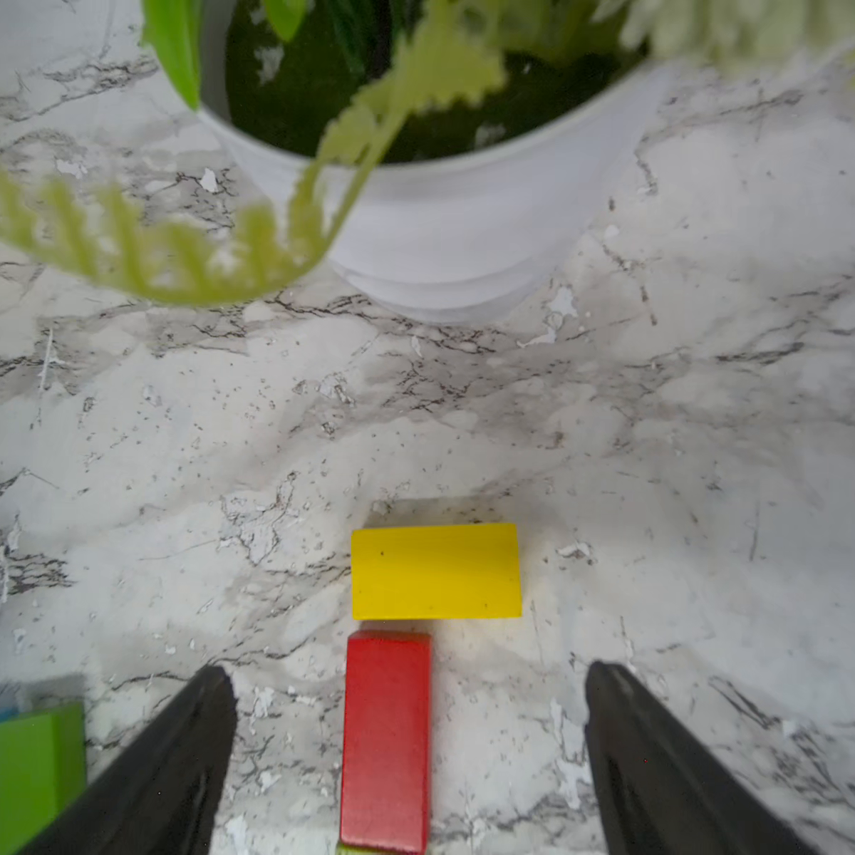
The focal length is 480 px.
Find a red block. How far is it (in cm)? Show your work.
Location: (383, 809)
Opposite edges: (344, 741), (429, 744)
Apparent span = sqrt((429 - 344)**2 + (744 - 741)**2) = 85 px
Real span ~ 2.9 cm
Distance = focal length * real span / apparent span = 480 * 2.9 / 85 = 16.4 cm
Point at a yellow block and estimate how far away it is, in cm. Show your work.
Location: (435, 571)
Opposite edges: (352, 573), (518, 570)
Apparent span = sqrt((518 - 352)**2 + (573 - 570)**2) = 166 px
Real span ~ 5.9 cm
Distance = focal length * real span / apparent span = 480 * 5.9 / 166 = 17.1 cm
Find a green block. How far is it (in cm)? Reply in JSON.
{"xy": [36, 743], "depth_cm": 18.3}
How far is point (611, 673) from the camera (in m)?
0.092
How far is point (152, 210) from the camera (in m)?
0.241
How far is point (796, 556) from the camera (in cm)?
16.6
